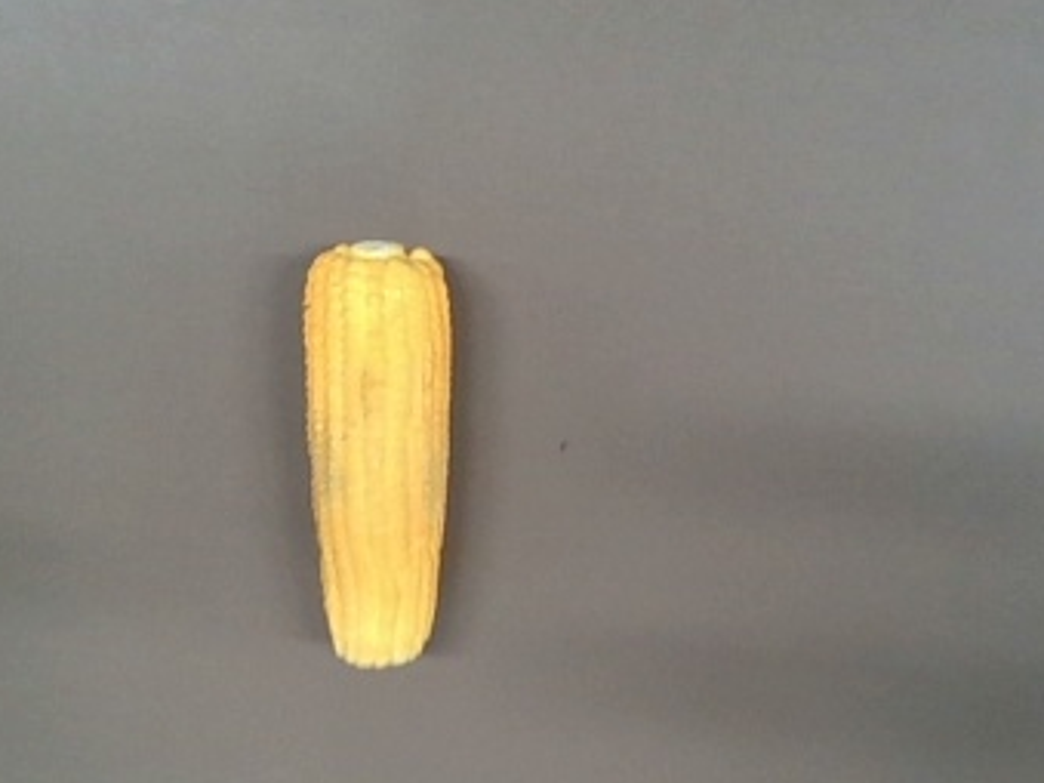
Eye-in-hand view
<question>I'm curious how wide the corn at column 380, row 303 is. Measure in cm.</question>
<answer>4.9</answer>
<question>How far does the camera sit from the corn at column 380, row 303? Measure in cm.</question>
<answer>40.1</answer>
